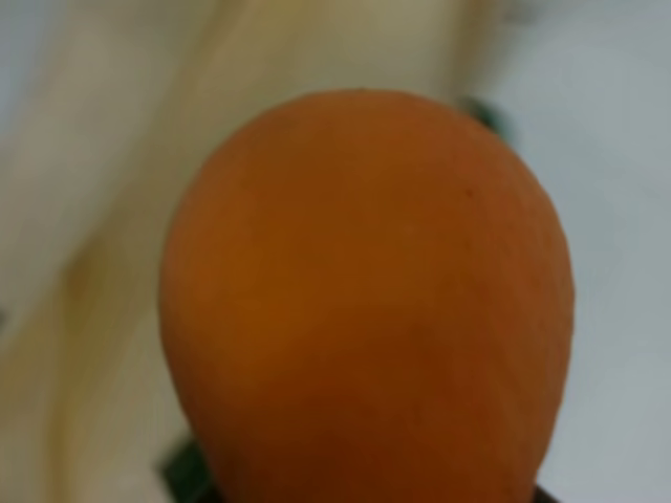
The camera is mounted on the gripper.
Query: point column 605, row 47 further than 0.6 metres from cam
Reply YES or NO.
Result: NO
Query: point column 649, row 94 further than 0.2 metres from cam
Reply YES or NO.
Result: YES
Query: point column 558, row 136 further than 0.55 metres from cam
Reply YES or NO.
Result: NO
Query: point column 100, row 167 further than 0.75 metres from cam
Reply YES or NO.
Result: NO
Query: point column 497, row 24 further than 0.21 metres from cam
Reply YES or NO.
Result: YES
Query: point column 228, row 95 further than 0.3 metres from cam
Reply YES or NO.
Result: YES
